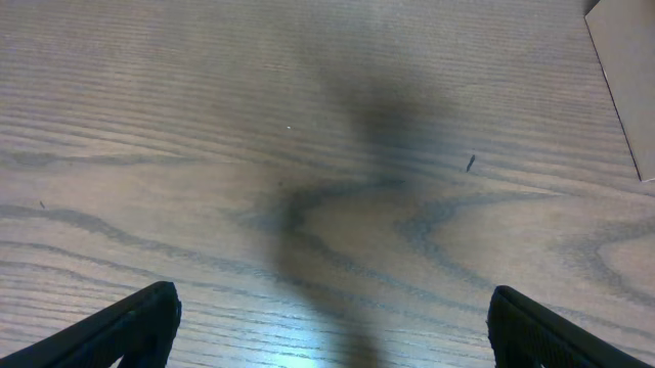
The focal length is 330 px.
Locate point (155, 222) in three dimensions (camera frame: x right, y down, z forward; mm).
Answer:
(-124, 27, 234)

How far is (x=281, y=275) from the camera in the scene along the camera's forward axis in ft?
0.724

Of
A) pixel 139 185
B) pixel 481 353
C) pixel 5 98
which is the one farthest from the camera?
pixel 5 98

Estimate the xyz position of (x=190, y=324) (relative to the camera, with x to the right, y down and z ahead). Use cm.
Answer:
(-9.2, 9.2, 21.7)

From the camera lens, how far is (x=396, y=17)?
26.2cm

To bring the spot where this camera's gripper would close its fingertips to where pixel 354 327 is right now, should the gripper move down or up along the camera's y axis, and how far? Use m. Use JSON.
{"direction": "down", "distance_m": 0.057}

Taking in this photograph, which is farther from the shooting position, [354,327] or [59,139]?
[59,139]

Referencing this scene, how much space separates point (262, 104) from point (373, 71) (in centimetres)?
8.8

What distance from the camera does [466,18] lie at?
258 millimetres

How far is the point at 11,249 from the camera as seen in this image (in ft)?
0.770

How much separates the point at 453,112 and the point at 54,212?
299mm

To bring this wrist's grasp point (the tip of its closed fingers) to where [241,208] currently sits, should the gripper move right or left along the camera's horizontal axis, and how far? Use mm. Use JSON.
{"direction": "left", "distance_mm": 62}

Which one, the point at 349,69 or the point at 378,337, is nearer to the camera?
the point at 378,337

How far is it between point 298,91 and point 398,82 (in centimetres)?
7.6

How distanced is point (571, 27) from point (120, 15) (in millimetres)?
364

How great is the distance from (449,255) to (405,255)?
0.029 meters

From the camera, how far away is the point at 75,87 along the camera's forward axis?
0.264 metres

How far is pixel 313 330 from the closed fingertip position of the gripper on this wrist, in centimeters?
13.1

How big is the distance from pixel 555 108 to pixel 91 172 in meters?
0.343

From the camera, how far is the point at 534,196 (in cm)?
22.3

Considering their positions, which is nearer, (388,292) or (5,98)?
(388,292)

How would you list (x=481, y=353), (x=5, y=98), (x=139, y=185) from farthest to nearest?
(x=5, y=98), (x=139, y=185), (x=481, y=353)

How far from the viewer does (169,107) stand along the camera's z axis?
0.836ft

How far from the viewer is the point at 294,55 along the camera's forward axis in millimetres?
259

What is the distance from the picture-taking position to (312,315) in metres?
0.214

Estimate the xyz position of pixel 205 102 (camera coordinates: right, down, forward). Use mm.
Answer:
(-96, -63, 254)

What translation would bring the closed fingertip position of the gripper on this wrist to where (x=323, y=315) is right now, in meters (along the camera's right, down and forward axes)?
(-0.003, 0.050, 0.118)
